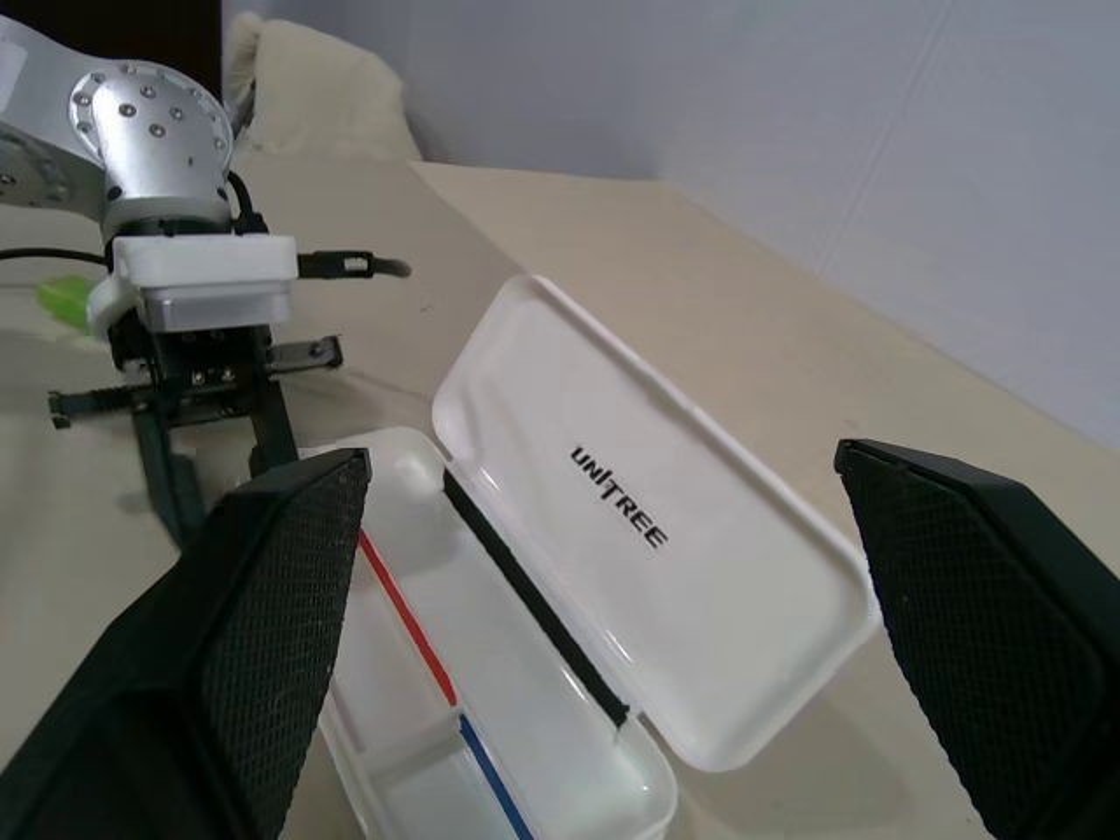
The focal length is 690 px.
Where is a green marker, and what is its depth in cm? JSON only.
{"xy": [65, 301], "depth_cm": 34.0}
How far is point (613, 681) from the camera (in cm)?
25.0
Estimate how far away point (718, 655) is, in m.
0.237
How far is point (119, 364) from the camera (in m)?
0.255
